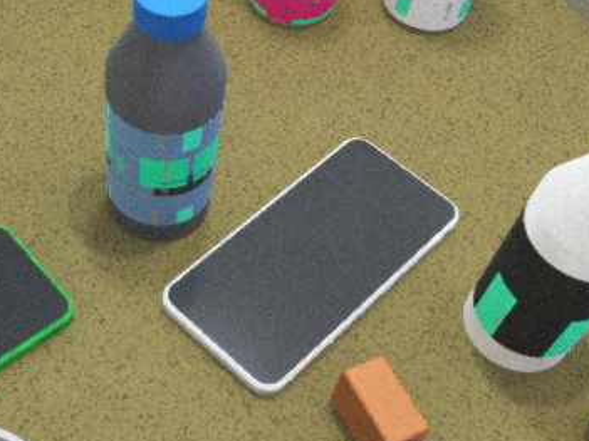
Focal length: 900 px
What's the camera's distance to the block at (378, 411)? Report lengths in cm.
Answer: 38.8 centimeters, roughly.
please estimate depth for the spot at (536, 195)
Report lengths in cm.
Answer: 38.9 centimeters.
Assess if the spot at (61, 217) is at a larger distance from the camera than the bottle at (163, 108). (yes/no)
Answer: yes
